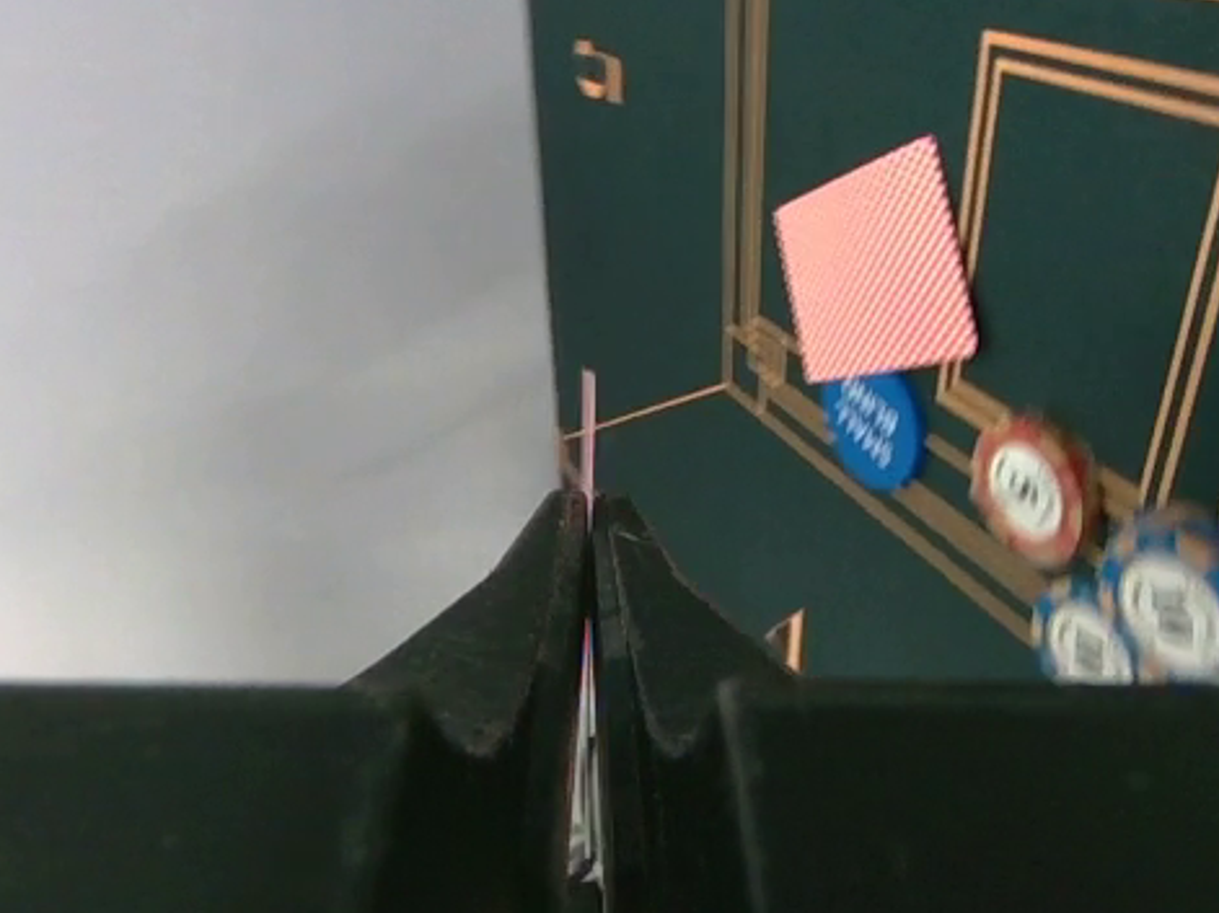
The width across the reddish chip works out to 40 millimeters.
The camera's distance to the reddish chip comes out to 270 millimeters.
